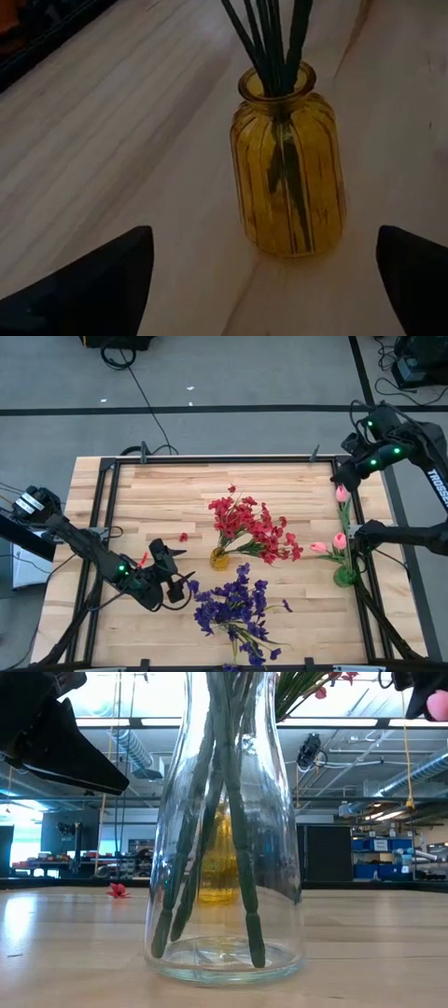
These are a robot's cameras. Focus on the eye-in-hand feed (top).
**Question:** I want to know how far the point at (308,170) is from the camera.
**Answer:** 19.5 cm

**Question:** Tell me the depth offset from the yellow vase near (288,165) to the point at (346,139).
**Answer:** 10.5 cm

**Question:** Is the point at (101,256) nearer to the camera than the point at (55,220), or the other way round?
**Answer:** the point at (101,256)

